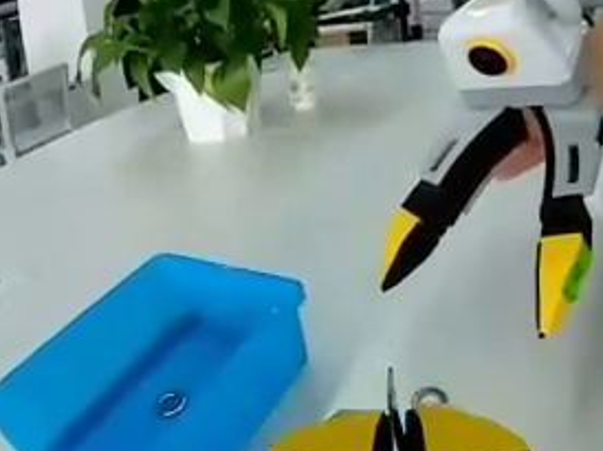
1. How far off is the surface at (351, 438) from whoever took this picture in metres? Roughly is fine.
0.10
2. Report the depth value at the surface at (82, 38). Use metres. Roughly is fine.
2.70
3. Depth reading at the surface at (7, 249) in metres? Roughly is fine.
0.50
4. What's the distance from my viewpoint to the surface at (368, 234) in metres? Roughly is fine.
0.40
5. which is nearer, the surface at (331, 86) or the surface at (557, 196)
surface at (557, 196)
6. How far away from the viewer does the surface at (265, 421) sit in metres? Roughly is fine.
0.24
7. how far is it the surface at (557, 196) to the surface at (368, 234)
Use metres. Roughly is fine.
0.21
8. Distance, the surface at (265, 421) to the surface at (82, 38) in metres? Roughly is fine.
3.16
